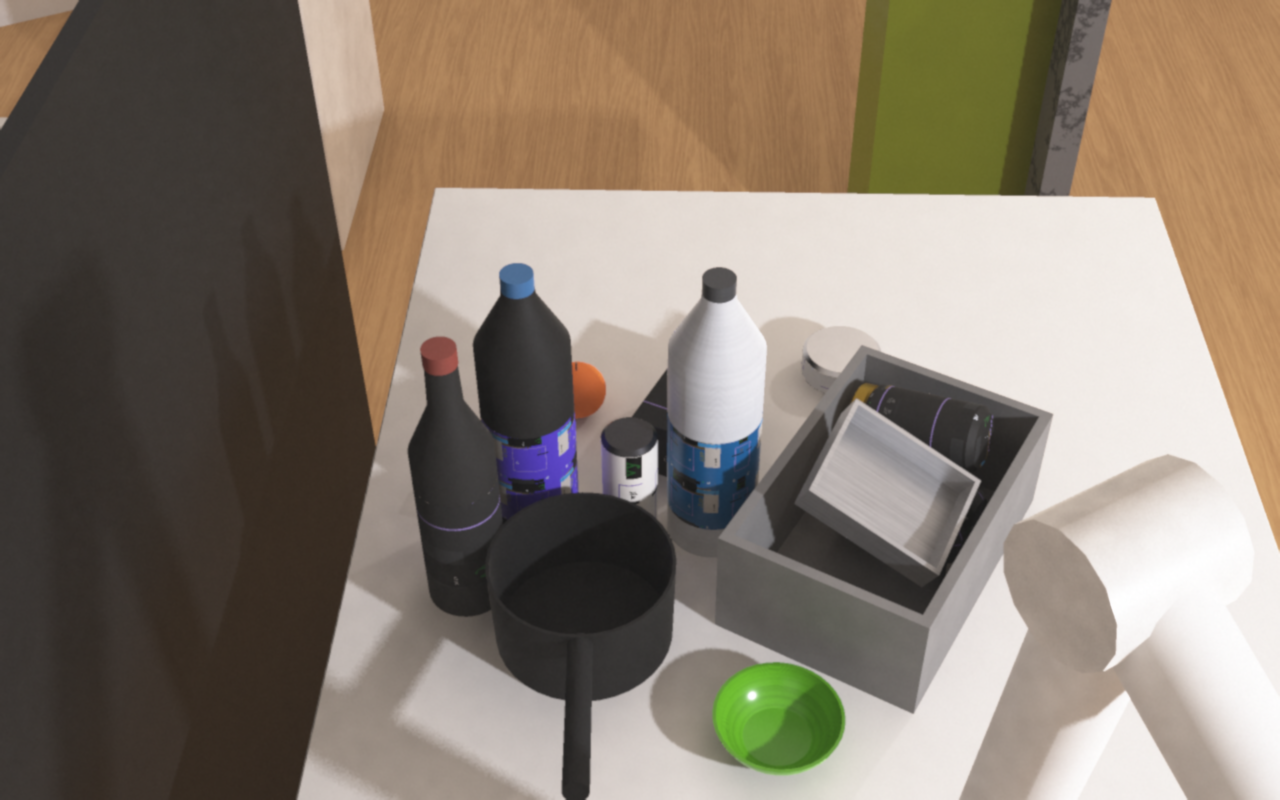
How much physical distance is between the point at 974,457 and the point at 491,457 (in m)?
0.45

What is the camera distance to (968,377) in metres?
1.70

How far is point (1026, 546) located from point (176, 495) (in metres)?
0.92

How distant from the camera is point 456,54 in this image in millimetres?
3526

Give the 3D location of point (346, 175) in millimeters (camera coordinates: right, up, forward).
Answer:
(-566, 433, 3002)

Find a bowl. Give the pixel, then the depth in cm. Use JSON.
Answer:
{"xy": [778, 718], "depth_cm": 136.9}

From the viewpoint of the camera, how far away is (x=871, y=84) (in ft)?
8.76

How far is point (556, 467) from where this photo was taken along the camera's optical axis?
1451 mm

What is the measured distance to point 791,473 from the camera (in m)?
1.46

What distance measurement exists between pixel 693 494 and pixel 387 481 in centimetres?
33.6

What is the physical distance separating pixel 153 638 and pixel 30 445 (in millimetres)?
314

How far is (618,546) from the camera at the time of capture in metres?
1.48

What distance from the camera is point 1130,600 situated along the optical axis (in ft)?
2.19

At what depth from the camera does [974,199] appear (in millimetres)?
1940

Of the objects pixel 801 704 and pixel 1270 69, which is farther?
pixel 1270 69

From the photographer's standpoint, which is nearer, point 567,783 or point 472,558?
point 567,783

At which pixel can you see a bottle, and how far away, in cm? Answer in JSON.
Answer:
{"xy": [527, 393], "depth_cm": 137.5}

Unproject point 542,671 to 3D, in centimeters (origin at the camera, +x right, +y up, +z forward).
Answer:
(-8.6, -23.9, 136.9)

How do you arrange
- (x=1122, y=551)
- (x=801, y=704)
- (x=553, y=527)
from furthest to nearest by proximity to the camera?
(x=553, y=527), (x=801, y=704), (x=1122, y=551)
